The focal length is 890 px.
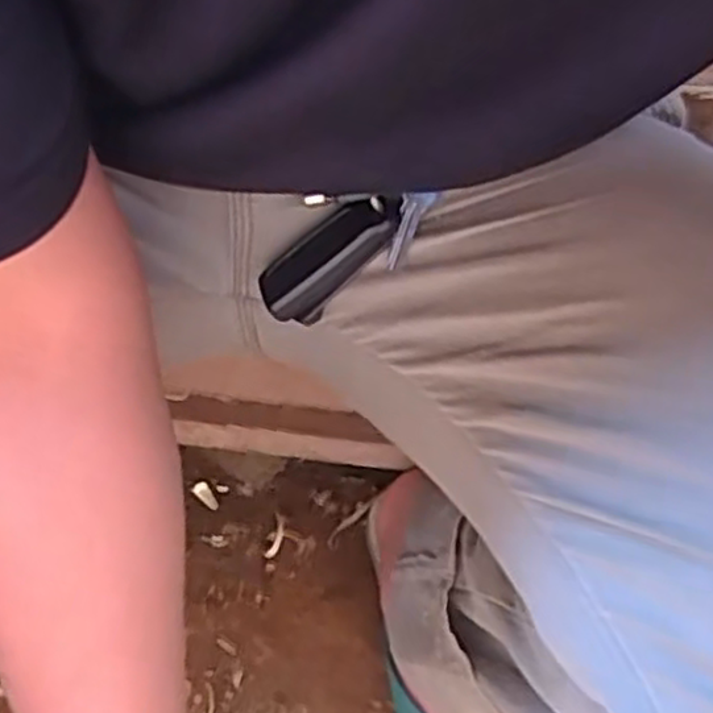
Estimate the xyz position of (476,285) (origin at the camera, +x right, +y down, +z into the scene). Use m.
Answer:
(0.049, -0.030, 0.364)

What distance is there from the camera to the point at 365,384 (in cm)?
44.6

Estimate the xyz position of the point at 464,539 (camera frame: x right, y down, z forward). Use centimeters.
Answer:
(6.0, 10.1, 51.1)

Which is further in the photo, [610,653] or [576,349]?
[576,349]

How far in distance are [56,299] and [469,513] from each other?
19.8 centimetres

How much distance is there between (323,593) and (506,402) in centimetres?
35.5

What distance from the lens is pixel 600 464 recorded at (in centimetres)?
31.5

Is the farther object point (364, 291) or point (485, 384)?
point (364, 291)

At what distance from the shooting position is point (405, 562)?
0.573 metres

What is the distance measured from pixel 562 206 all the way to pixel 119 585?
223mm

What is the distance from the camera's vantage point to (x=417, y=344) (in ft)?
1.264

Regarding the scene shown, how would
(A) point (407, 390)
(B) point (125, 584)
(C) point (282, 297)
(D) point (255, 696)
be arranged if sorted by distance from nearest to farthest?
1. (B) point (125, 584)
2. (C) point (282, 297)
3. (A) point (407, 390)
4. (D) point (255, 696)

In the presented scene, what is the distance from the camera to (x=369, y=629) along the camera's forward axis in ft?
2.134

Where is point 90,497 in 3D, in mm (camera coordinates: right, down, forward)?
(-94, 49, 316)

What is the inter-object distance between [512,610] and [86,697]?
0.690 feet

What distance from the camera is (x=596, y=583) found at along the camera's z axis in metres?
0.302

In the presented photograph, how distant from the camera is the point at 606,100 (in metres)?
0.304

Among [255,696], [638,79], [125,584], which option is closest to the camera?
[638,79]

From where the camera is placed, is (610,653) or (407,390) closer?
(610,653)

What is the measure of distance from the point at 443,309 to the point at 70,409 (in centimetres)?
15.6

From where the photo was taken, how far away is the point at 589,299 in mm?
334

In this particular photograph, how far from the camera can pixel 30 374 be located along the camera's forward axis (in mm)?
295

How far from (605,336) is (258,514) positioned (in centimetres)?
41.1
